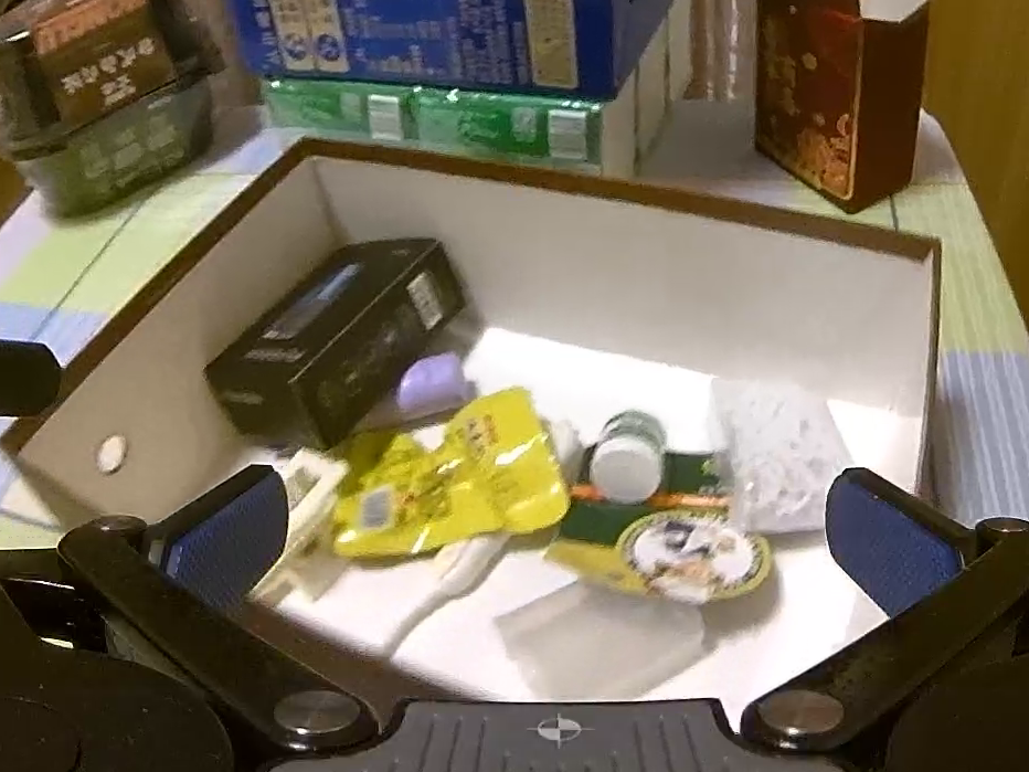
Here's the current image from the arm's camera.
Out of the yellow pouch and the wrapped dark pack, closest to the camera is the yellow pouch.
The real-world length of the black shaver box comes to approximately 15.2 centimetres.
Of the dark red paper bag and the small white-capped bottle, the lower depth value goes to the small white-capped bottle.
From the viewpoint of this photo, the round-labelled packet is 33.8 centimetres away.
